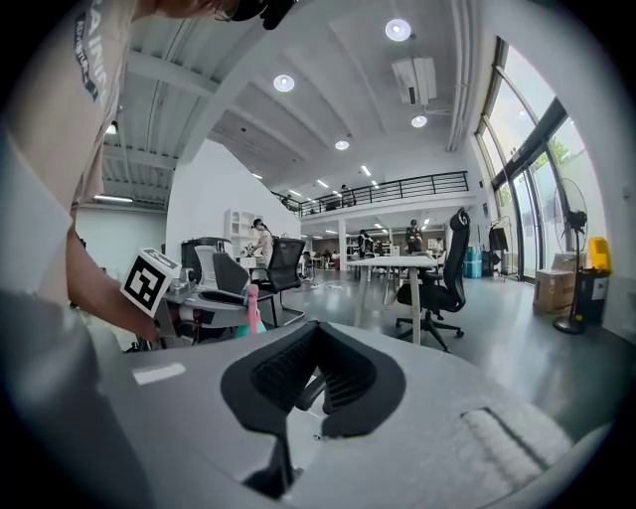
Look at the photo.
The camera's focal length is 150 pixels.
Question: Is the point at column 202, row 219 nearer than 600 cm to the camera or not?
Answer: yes

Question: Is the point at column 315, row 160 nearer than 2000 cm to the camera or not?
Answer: yes

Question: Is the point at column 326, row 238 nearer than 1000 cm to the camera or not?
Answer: yes

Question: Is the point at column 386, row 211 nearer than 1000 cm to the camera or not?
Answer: yes

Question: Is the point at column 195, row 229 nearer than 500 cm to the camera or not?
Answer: yes

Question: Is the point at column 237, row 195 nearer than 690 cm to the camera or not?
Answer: yes

